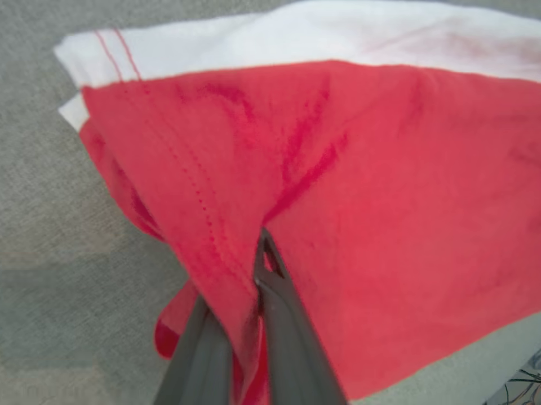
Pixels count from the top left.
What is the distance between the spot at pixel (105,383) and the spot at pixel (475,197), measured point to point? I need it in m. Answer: ~0.236 m
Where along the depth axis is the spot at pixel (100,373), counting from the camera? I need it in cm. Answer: ~12.5 cm
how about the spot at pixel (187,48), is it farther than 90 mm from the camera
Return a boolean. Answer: true
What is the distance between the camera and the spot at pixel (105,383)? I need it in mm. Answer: ~127 mm
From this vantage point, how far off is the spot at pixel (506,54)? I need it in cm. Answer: ~18.2 cm
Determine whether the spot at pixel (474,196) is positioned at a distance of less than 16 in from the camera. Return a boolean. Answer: true
